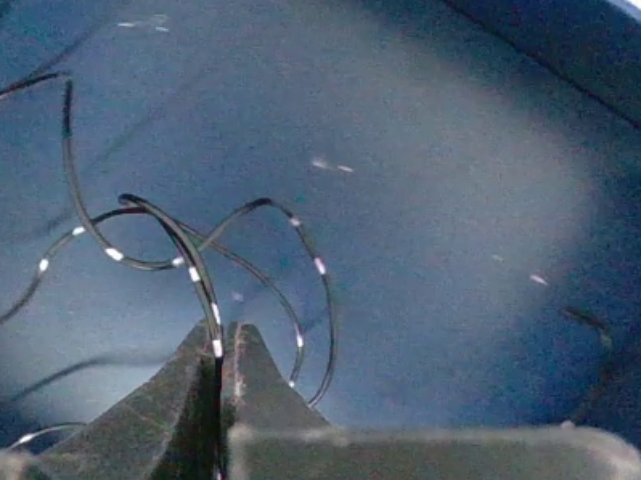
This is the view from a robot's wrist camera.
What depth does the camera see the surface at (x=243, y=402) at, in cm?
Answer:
Estimated at 9.4cm.
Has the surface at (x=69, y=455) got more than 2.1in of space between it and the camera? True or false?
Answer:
True.
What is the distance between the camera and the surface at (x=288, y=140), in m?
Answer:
It's about 0.180m away.
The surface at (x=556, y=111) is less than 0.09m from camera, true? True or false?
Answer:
False.
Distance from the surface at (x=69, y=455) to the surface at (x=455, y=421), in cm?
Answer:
approx 13.9cm
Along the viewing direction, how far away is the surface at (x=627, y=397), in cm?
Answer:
I'd estimate 18.4cm.
